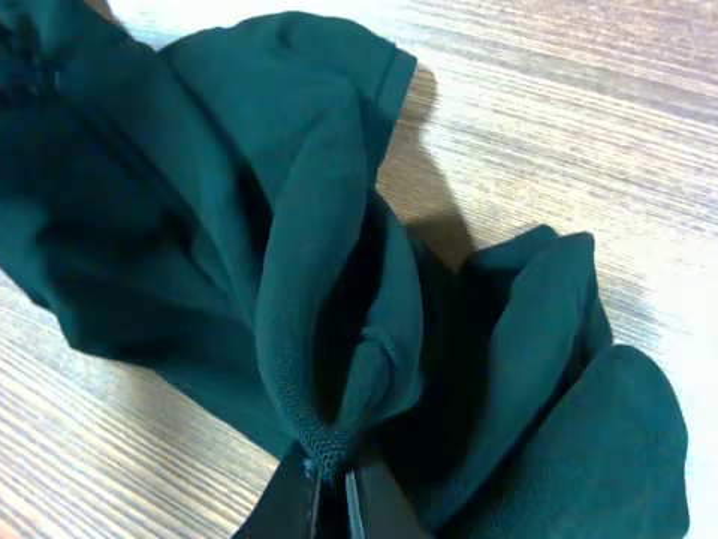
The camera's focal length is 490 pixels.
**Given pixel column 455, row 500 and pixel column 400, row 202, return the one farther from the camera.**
pixel column 400, row 202

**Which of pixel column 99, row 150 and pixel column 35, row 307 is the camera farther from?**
pixel column 35, row 307

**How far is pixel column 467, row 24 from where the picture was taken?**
~27.2 cm

